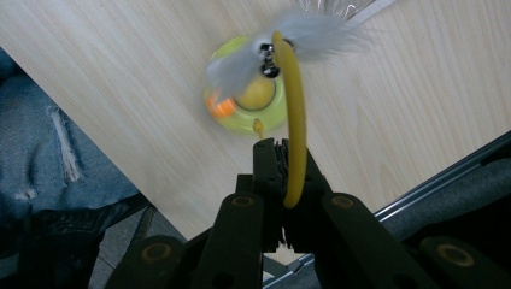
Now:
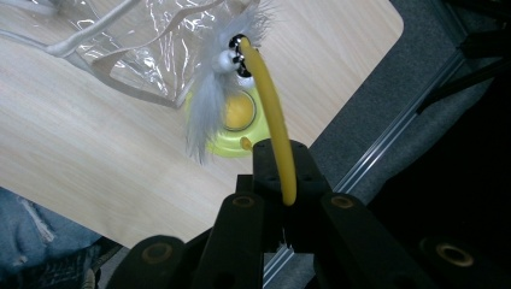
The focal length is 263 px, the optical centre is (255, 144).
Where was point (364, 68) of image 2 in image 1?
out of view
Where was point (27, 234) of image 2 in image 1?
[46, 161]
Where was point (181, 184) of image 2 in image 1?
hidden
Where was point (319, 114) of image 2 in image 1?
[483, 127]
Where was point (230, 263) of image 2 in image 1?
on the gripper
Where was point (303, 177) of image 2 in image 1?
on the gripper
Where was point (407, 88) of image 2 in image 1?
hidden
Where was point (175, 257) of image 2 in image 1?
on the gripper
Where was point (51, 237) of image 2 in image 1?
[75, 176]
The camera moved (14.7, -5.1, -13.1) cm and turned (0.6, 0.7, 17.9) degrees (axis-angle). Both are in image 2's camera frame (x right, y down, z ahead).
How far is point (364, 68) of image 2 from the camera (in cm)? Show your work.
In image 1: out of view, so can't triangulate
Estimated depth ≈ 45.3 cm
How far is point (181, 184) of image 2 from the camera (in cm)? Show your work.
In image 1: hidden, so can't triangulate
Estimated depth ≈ 43.5 cm
